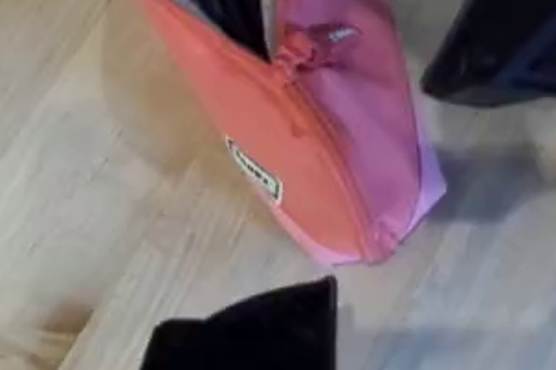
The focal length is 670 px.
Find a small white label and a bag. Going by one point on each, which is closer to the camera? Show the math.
Small white label: at (266, 182), depth ≈ 31.1 cm
Bag: at (303, 92), depth ≈ 26.3 cm
Comparison: 26.3 < 31.1
Answer: bag
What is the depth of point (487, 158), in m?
0.348
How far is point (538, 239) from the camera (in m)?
0.337
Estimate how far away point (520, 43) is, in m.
0.177
